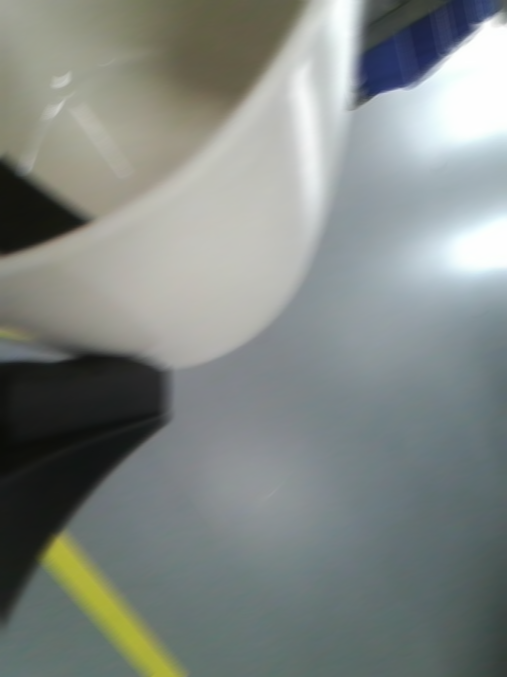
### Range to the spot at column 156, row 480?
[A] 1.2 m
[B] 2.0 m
A

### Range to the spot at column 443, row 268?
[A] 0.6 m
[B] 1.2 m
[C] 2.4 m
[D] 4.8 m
C

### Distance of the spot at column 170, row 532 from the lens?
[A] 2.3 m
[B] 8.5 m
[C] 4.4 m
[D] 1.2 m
D

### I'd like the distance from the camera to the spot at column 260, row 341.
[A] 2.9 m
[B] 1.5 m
B

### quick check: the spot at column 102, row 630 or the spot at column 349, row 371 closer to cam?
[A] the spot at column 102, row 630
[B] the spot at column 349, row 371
A

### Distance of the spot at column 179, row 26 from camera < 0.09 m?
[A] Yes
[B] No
B

